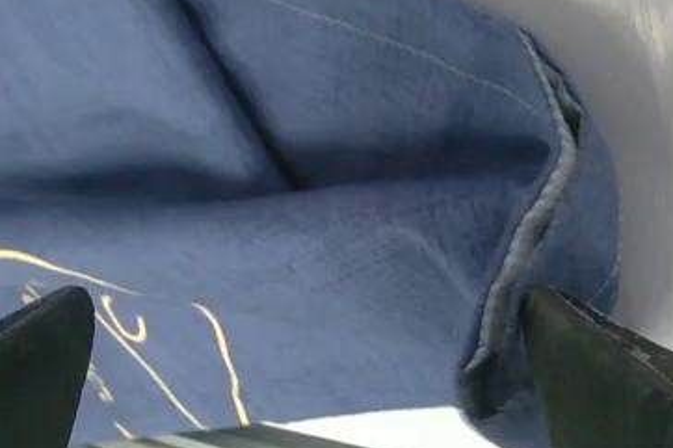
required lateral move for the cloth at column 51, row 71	left
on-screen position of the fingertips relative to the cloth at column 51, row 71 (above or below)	below
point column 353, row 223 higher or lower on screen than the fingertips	higher
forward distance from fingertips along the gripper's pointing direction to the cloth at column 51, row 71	5.3 in
